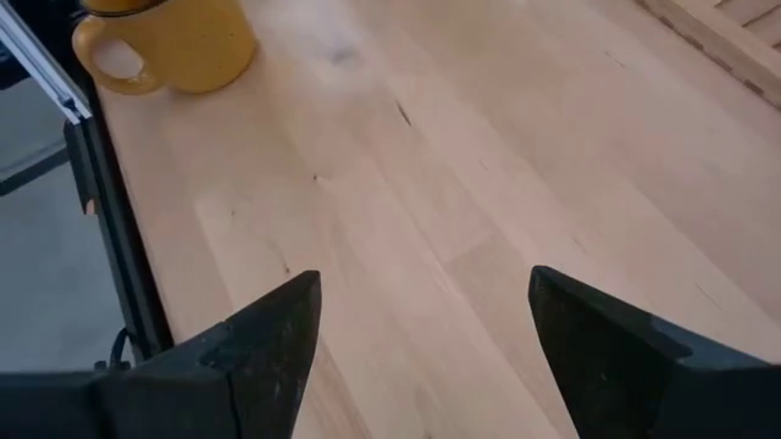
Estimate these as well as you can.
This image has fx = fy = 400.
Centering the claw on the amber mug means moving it 18.5 cm left and 7.8 cm up.
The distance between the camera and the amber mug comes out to 31.0 cm.
